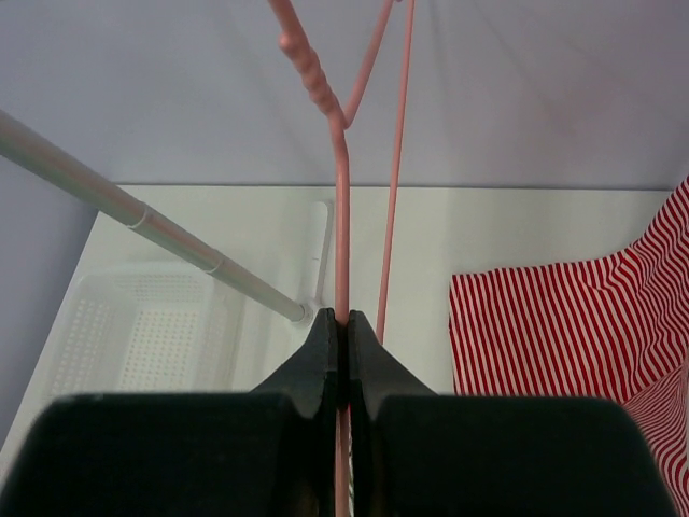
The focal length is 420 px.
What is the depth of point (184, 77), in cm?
48.9
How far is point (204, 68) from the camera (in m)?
0.470
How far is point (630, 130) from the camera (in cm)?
44.2
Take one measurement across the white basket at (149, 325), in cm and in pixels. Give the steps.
Physical size: about 26.1 cm
Edge pixels: (61, 333), (238, 323)
Size in pixels = sqrt((238 - 61)^2 + (333 - 323)^2) = 177 px
